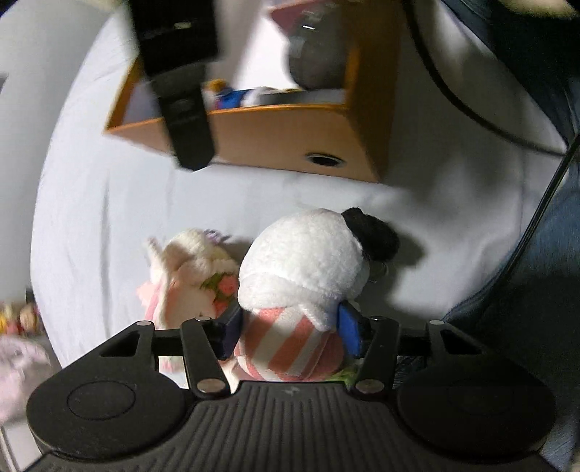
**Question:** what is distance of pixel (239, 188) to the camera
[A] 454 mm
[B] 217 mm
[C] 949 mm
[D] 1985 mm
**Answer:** B

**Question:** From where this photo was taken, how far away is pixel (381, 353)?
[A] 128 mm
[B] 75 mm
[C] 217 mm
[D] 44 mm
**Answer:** B

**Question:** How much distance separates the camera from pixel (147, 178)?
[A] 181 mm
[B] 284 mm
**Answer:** B

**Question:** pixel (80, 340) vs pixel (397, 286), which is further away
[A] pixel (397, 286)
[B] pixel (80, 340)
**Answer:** B

